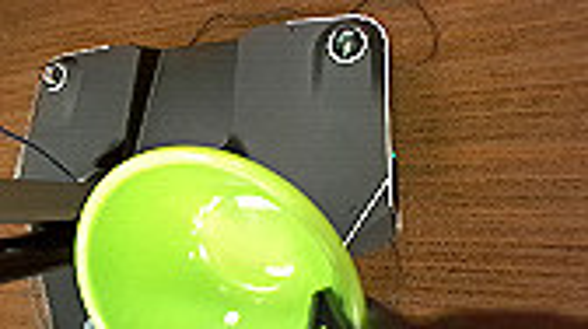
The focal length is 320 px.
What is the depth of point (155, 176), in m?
0.146
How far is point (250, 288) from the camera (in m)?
0.163
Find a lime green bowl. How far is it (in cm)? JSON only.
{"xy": [211, 250], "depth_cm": 16.4}
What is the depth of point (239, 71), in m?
0.499
